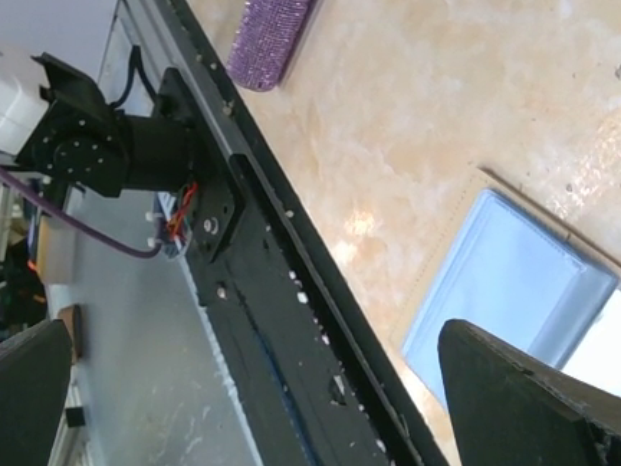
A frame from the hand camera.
**Find the depth of pixel (x=49, y=148). No need to be exact.**
roughly 441 millimetres

**Of the two, pixel (x=496, y=299) and pixel (x=365, y=282), which one is farther back?**
pixel (x=365, y=282)

**If I'm looking through this camera, how far away is pixel (x=143, y=456)? No need to be exact.**
roughly 630 millimetres

**How far off is pixel (x=414, y=13) from whoever took this picture? No need to be exact.**
roughly 325 millimetres

